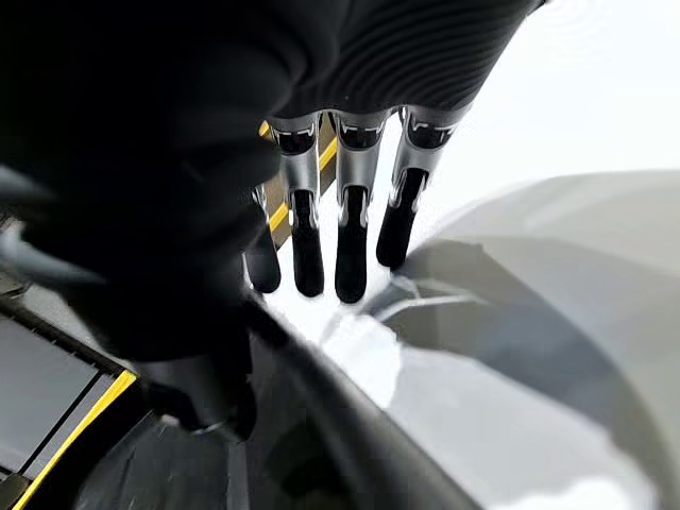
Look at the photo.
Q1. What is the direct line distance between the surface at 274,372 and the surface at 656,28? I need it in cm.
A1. 16.2

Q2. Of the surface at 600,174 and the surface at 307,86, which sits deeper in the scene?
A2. surface at 600,174

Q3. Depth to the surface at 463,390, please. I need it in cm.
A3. 8.6

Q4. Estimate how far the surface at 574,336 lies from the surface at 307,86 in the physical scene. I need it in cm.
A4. 8.0

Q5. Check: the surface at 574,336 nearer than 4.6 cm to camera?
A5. No

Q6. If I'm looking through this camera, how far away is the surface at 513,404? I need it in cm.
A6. 7.7

